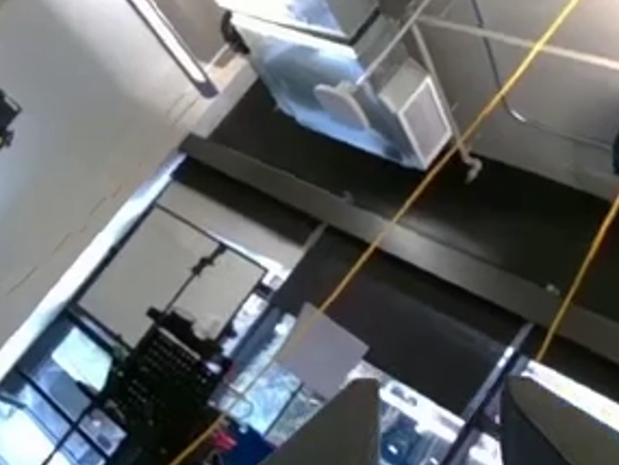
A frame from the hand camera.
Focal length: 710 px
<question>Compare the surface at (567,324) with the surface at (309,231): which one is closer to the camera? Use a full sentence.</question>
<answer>The surface at (567,324) and the surface at (309,231) differ in depth, and the closer of them is the surface at (567,324).</answer>
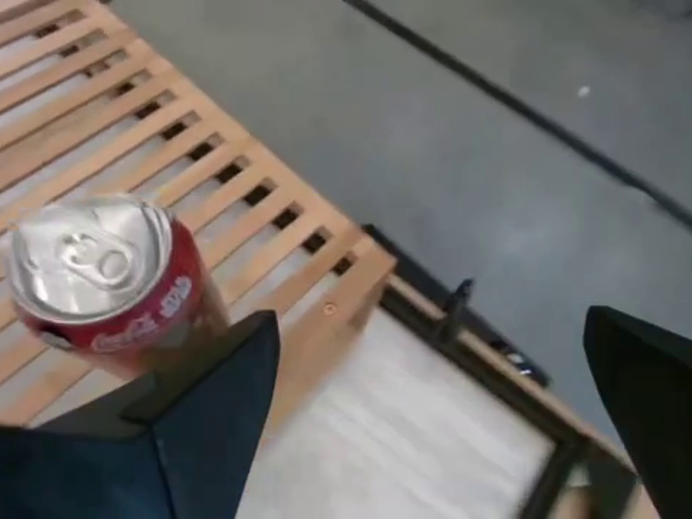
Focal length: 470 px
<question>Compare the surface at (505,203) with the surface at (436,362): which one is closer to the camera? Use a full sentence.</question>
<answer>The surface at (505,203) and the surface at (436,362) differ in depth, and the closer of them is the surface at (436,362).</answer>
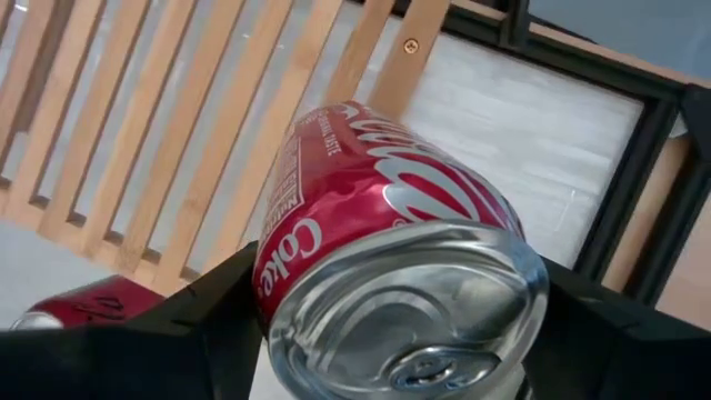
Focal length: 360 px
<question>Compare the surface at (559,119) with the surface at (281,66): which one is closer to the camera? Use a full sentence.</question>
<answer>The surface at (559,119) and the surface at (281,66) differ in depth, and the closer of them is the surface at (281,66).</answer>
